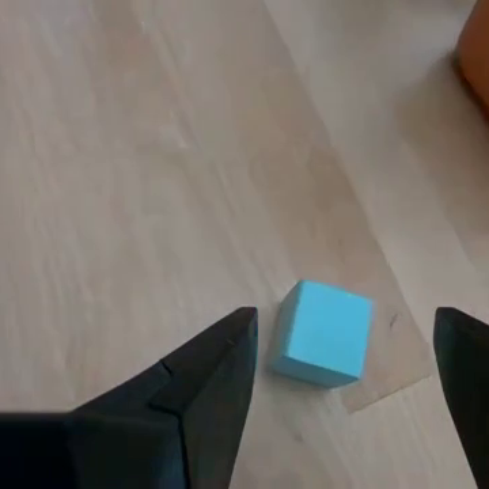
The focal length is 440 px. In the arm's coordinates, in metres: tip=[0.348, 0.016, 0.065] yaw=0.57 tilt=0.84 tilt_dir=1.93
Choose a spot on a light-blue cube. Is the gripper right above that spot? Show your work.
Light-blue cube: at (323, 333)
Where the gripper would land: (303, 360)
Error right in the image ≈ 0.008 m
Error up in the image ≈ 0.010 m
Image right, in the arm's axes = (cos(yaw), sin(yaw)) = (cos(0.57), sin(0.57)) = (0.842, 0.540)
Image up, in the arm's axes = (-sin(yaw), cos(yaw)) = (-0.540, 0.842)
Move = error right · image right + error up · image up = 0.008 · (0.842, 0.540) + 0.010 · (-0.540, 0.842) = (0.001, 0.013) m
Goal = tip + move = (0.348, 0.016) + (0.001, 0.013) = (0.349, 0.029) m
Distance to move = √(0.001² + 0.013²) = 0.013 m
Lined up (within 0.02 m)? 0.013 < 0.02, so yes
